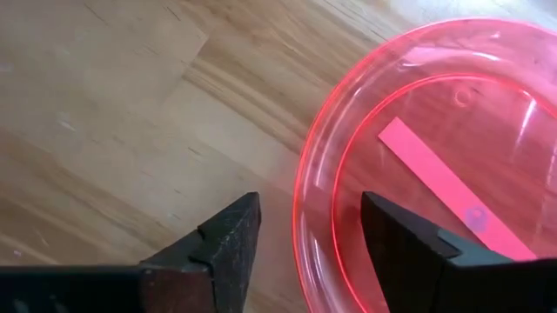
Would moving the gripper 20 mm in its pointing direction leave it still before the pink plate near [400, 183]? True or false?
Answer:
False.
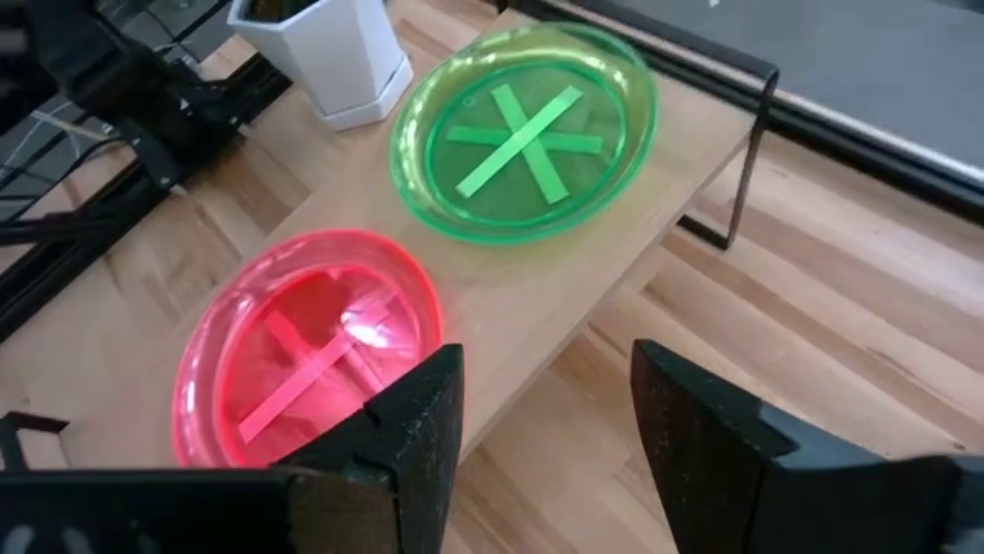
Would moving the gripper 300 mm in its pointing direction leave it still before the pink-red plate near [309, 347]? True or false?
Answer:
False.
